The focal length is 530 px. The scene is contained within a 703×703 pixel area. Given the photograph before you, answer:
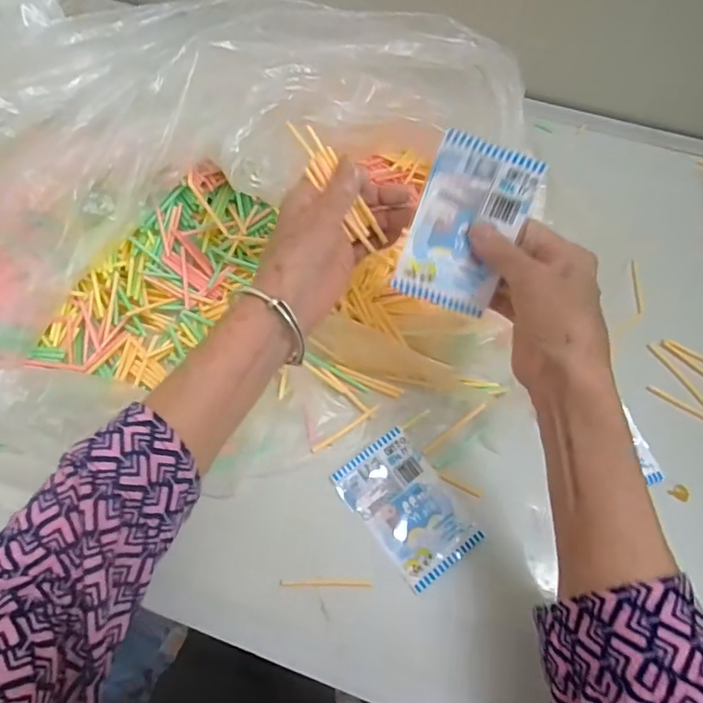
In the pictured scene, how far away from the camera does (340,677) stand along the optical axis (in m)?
0.350

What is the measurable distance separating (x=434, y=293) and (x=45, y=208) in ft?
1.071

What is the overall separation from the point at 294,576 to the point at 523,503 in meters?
0.183

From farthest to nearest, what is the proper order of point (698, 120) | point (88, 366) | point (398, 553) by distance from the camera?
1. point (698, 120)
2. point (88, 366)
3. point (398, 553)

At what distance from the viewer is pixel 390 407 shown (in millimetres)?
434

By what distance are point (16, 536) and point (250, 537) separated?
0.160m

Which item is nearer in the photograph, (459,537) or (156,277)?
(459,537)

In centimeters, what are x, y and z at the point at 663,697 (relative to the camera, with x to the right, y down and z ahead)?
(14.5, 16.0, 24.5)

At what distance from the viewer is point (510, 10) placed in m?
0.709

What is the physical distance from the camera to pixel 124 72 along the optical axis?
0.393m

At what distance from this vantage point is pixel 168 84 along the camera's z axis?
41.1cm

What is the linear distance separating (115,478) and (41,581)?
0.188 feet

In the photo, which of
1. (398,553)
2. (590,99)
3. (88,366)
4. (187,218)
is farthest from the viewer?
(590,99)

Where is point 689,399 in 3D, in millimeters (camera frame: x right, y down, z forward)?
(287, 41, 448)

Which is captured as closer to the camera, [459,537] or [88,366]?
[459,537]

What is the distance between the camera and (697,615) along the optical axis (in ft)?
0.843

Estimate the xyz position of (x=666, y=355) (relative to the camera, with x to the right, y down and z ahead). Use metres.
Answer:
(0.278, 0.003, 0.465)

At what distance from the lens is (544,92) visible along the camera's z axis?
0.722m

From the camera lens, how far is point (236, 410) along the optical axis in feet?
1.079

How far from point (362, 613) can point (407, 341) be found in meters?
0.211

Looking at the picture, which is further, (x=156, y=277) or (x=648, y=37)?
(x=648, y=37)

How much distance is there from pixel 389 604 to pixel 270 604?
8.3 centimetres

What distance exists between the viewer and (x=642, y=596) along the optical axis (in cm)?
25.8
